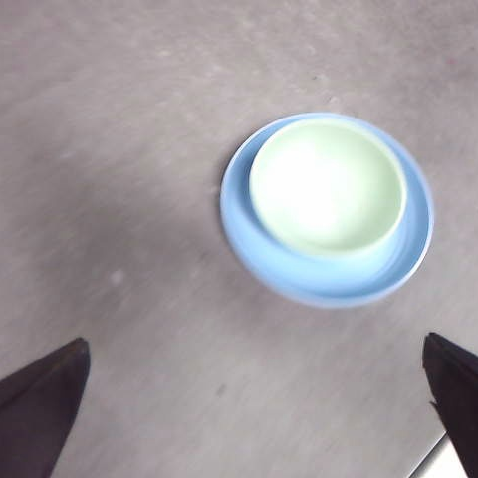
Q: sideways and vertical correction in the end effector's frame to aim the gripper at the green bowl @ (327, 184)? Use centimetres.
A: 6.8 to the right and 3.7 down
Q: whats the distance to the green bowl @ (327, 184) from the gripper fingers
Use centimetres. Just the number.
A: 35.2
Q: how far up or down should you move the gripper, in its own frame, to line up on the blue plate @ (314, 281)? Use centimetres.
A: 11.0 down
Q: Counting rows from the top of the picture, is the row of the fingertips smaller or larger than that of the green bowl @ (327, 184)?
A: larger
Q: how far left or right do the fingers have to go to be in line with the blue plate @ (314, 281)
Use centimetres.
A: 5.0 to the right
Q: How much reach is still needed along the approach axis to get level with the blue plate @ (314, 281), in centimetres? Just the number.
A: 27.0
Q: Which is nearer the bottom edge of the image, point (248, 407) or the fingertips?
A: point (248, 407)
